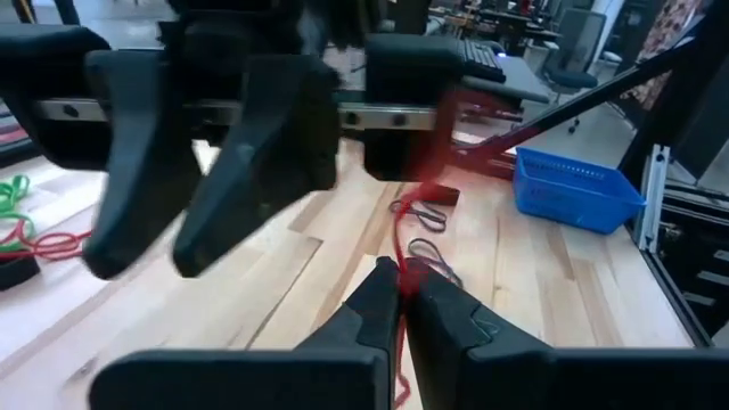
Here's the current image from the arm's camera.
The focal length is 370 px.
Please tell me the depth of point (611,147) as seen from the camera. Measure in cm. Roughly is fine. Approx. 328 centimetres
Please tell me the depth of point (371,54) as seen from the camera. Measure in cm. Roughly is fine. Approx. 14 centimetres
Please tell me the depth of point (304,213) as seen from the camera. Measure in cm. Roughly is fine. Approx. 42 centimetres
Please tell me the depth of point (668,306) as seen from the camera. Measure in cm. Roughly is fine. Approx. 38 centimetres
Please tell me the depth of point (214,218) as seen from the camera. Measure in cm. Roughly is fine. Approx. 11 centimetres
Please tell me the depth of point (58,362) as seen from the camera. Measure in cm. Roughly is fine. Approx. 23 centimetres
